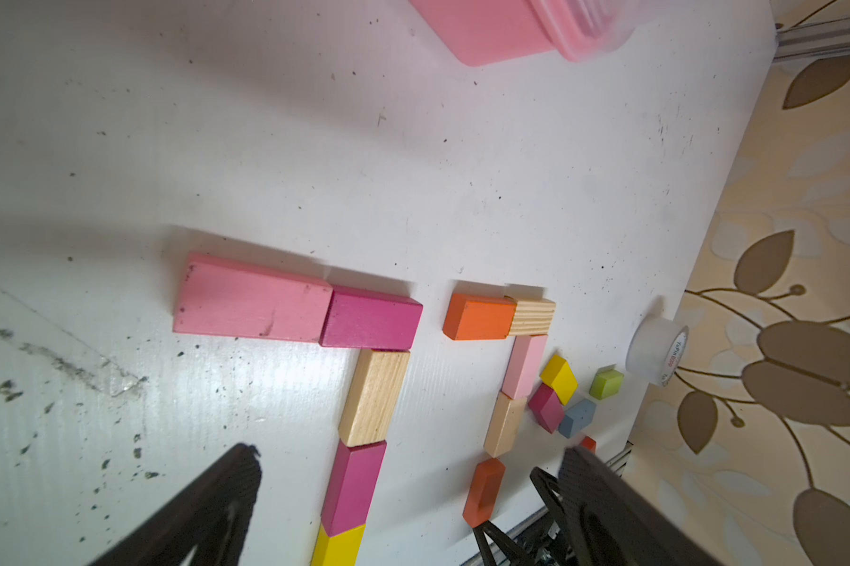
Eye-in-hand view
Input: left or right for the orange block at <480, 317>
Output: For alignment with the orange block at <480, 317>, the direction of travel is right.
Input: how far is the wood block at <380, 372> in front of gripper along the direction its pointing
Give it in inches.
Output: The axial distance from the jaws to the wood block at <380, 372> is 3.3 in.
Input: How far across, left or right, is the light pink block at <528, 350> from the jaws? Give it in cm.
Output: Measured sideways from the fingers, the position of the light pink block at <528, 350> is 10.5 cm right.
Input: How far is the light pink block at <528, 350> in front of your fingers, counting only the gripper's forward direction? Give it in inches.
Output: In the pointing direction, the distance still to close between the jaws and the light pink block at <528, 350> is 6.5 in.
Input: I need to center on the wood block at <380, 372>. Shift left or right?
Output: In this image, the wood block at <380, 372> sits on the gripper's left.
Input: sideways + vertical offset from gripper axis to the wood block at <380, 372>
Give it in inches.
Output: The in-plane displacement from the gripper axis to the wood block at <380, 372> amounts to 0.7 in left and 1.7 in down.
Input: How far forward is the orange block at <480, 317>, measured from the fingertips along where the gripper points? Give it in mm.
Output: The approach depth from the fingertips to the orange block at <480, 317> is about 133 mm.
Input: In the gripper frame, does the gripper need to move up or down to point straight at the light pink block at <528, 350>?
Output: In the gripper's frame, pointing straight at the light pink block at <528, 350> requires the gripper to move down.
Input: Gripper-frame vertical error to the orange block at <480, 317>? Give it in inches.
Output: The gripper's vertical error to the orange block at <480, 317>, expressed in its own frame, is 1.5 in down.
